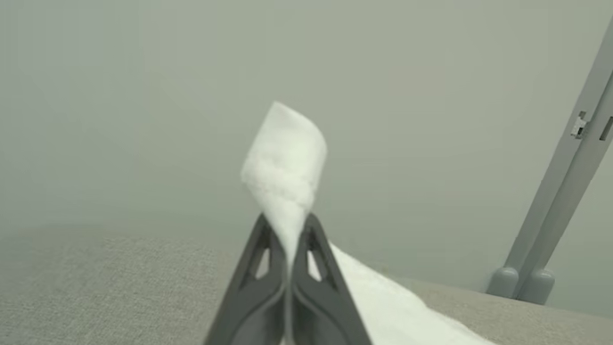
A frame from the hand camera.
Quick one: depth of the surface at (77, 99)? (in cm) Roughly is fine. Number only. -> 62
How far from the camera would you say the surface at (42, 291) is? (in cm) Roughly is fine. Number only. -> 30
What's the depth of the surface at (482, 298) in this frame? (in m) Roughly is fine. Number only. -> 0.39
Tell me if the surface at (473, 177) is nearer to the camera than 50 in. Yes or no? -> yes
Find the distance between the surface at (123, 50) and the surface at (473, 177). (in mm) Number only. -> 524
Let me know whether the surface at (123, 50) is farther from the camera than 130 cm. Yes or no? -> no
